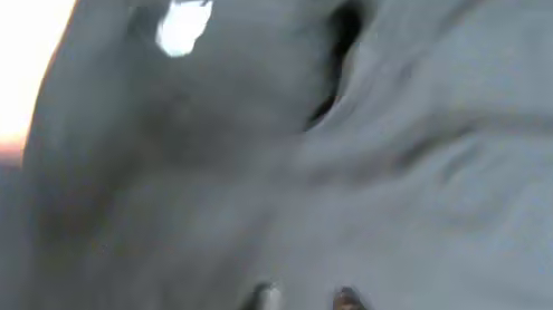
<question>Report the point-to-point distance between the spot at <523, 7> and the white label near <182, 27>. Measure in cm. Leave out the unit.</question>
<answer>20.7</answer>
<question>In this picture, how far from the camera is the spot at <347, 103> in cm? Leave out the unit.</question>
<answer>20.2</answer>
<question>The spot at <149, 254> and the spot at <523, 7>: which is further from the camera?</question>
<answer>spot at <523, 7></answer>
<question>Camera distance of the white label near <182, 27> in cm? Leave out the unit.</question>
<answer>18.9</answer>
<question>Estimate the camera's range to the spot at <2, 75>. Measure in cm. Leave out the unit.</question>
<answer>17.6</answer>
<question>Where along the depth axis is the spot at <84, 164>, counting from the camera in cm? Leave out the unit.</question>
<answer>18.3</answer>
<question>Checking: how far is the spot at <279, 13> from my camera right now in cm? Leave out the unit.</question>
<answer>19.6</answer>
